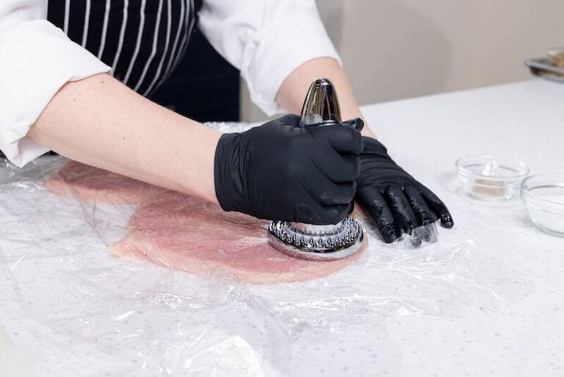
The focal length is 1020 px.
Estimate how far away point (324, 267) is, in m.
0.912
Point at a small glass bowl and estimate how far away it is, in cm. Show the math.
Location: (491, 176)
Edge pixels: (458, 173), (522, 179)
Apparent size = √((522 − 458)² + (179 − 173)²) = 64 px
Real size ≈ 6.9 cm
Distance = focal length × real size ÷ apparent size = 1020 × 6.9 ÷ 64 = 110.0 cm
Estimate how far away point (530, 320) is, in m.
0.857
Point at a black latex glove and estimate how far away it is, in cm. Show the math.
Location: (288, 170)
Edge pixels: (214, 172), (359, 167)
Apparent size = √((359 − 214)² + (172 − 167)²) = 145 px
Real size ≈ 13.0 cm
Distance = focal length × real size ÷ apparent size = 1020 × 13.0 ÷ 145 = 91.4 cm
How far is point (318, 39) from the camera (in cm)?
123.9
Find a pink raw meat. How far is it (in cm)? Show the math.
Location: (190, 231)
Edge pixels: (51, 180), (335, 270)
Apparent size = √((335 − 51)² + (270 − 180)²) = 298 px
Real size ≈ 27.9 cm
Distance = focal length × real size ÷ apparent size = 1020 × 27.9 ÷ 298 = 95.5 cm
